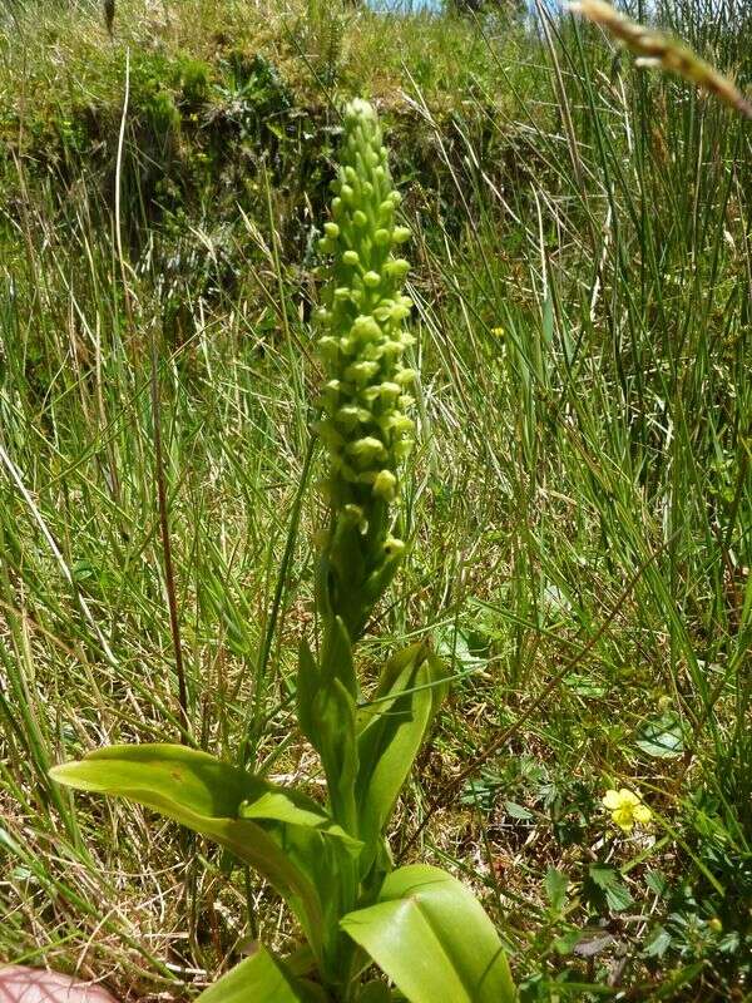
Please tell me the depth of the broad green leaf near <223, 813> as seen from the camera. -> Around 0.396 meters.
